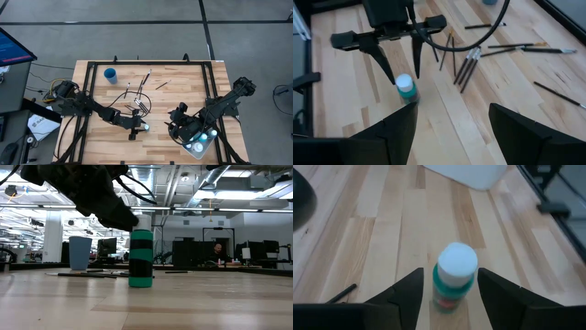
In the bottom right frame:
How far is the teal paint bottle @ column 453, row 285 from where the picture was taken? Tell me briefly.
Estimated at 10.2 cm.
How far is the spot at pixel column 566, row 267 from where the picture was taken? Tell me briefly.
Estimated at 21.5 cm.
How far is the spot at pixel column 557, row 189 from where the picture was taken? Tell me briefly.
Estimated at 183.2 cm.
